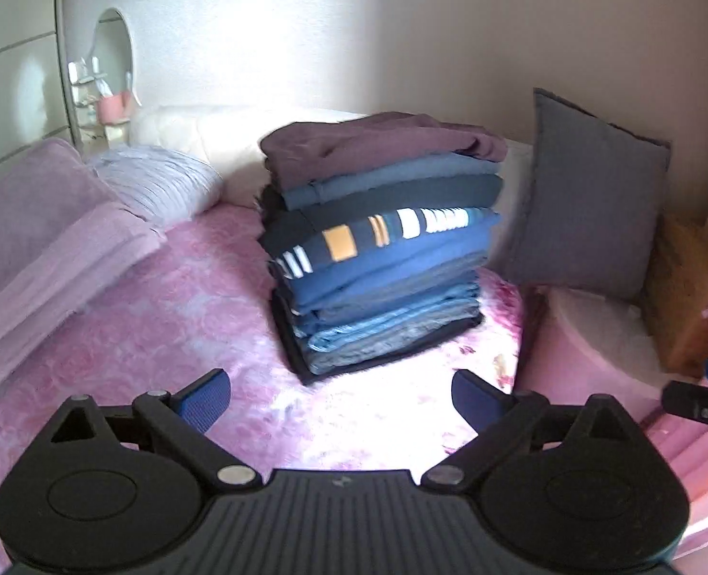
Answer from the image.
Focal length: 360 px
1. Tell me the distance from the viewpoint to the shelf clutter at (x=102, y=100). Give it in inches.
About 48.8 inches.
2. Measured from the camera, is the point at (x=296, y=88) farther than the point at (x=509, y=279)?
Yes.
3. nearer the camera? the point at (x=622, y=321) or the point at (x=322, y=152)
The point at (x=322, y=152).
